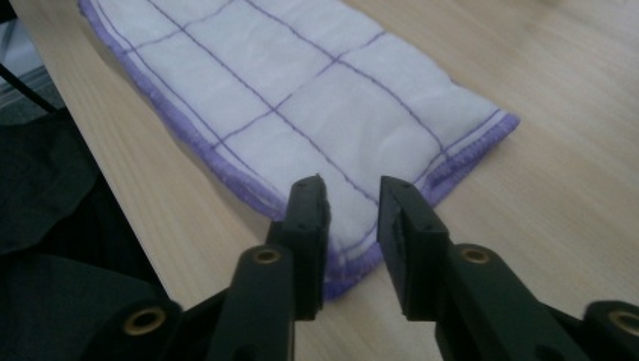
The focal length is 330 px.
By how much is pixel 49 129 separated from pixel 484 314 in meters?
0.375

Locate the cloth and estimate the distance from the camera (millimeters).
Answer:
(302,96), 188 millimeters

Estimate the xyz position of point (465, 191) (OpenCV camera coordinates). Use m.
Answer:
(0.069, 0.005, 0.156)

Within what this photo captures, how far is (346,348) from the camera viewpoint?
12.7 cm

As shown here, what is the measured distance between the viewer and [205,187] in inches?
6.44

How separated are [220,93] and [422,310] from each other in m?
0.164

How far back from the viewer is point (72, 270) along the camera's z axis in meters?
0.224

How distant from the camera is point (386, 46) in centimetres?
20.4

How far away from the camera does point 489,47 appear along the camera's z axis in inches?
7.87

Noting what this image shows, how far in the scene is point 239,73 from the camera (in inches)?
7.84

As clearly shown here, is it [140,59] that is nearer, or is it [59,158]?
[140,59]

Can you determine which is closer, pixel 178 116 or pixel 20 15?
pixel 178 116

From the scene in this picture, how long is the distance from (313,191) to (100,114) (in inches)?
6.38

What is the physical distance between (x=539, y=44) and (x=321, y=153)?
15.3 cm

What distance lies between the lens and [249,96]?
0.624 feet

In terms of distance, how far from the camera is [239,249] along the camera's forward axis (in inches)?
5.81

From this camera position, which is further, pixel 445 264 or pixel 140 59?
pixel 140 59

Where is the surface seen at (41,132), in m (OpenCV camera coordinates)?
(-0.253, -0.044, 0.298)
